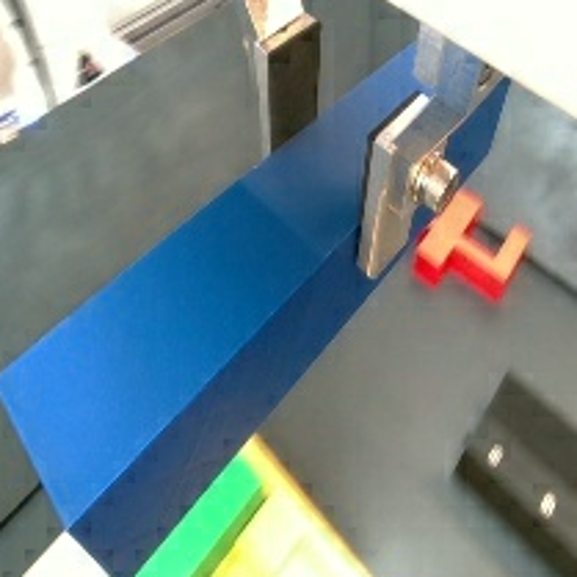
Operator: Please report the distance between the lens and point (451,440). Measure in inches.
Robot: Roughly 16.0 in
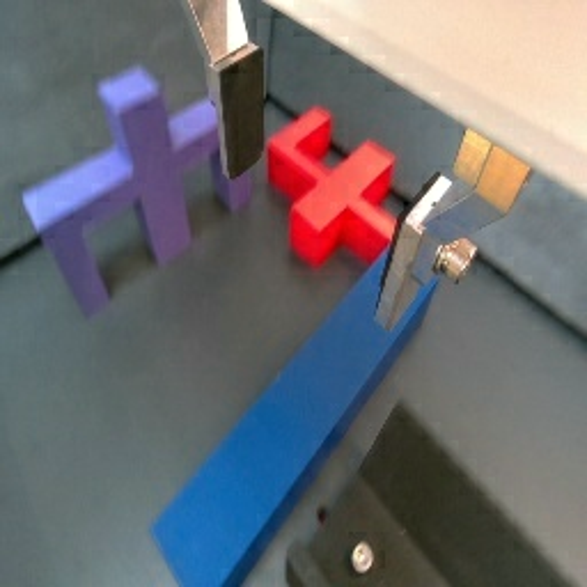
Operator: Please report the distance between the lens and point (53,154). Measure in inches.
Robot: Roughly 11.7 in
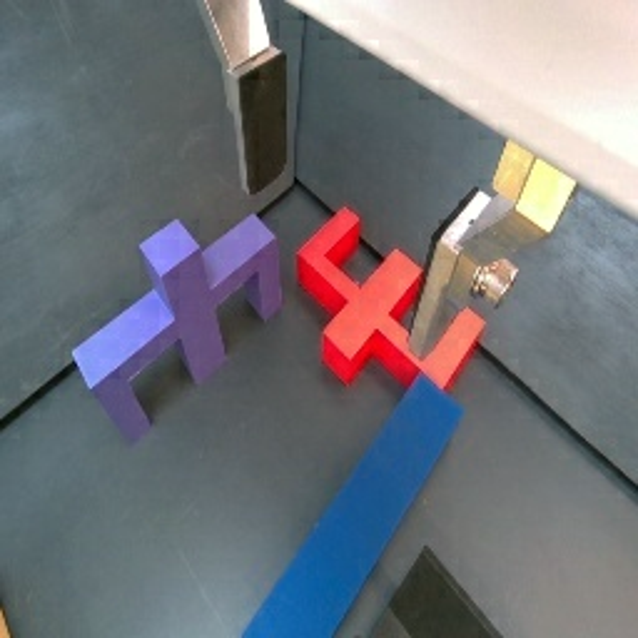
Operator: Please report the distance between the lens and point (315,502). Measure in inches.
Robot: Roughly 11.1 in
